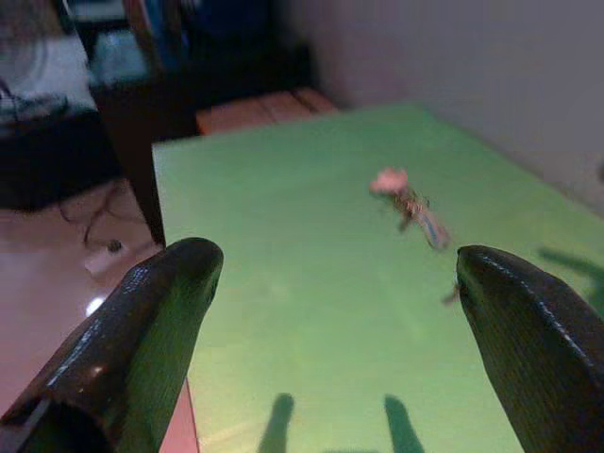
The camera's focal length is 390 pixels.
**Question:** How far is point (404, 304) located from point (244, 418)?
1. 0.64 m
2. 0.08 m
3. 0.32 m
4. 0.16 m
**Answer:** 4

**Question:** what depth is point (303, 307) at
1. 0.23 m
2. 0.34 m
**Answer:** 2

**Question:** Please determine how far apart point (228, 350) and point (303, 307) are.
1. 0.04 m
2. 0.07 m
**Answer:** 2

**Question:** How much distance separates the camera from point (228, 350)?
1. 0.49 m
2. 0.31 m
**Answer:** 2

